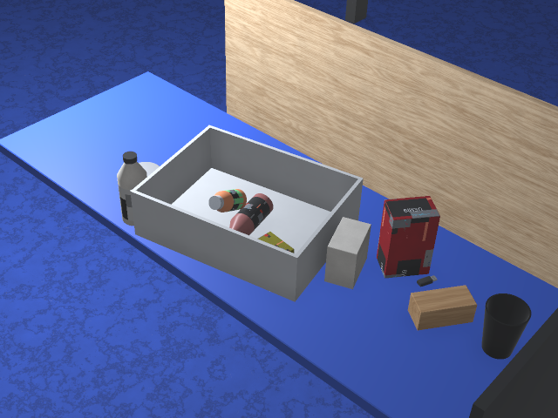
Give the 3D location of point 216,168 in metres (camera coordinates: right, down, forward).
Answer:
(-0.152, -0.099, 1.935)

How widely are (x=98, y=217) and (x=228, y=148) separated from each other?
340mm

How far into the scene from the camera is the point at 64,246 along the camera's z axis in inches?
105.41

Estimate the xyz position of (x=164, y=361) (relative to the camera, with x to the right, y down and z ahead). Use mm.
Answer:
(-332, 443, 2304)

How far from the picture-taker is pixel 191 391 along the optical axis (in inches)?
87.58

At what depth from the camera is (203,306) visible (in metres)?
2.478

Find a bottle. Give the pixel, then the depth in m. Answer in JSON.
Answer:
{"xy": [227, 200], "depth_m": 1.677}

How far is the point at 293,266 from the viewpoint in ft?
5.069

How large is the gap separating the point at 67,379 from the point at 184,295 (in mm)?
451

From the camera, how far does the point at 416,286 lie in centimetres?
164.6

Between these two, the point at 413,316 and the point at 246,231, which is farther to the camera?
the point at 246,231

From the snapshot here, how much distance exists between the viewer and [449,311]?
153.2 centimetres

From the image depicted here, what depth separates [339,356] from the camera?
4.899 ft

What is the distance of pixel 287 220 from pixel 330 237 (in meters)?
0.159

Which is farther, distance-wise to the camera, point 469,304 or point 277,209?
point 277,209

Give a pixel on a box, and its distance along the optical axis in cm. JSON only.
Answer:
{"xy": [347, 252], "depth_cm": 157.8}

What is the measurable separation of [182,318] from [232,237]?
91.8 cm

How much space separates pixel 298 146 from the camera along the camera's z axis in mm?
2516

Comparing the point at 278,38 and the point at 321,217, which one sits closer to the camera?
the point at 321,217
